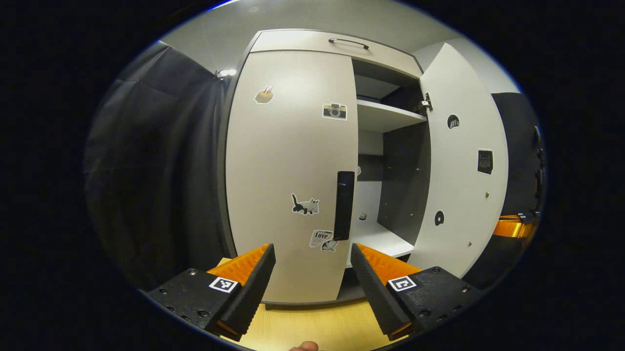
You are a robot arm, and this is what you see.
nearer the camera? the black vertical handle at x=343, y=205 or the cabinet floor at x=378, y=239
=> black vertical handle
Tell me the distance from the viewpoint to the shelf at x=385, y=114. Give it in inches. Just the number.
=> 13.4
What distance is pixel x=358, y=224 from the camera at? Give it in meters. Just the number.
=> 0.551
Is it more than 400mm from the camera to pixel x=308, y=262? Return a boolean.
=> false
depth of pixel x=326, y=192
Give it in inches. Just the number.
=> 11.0
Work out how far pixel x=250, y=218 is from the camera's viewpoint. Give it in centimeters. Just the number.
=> 26.5
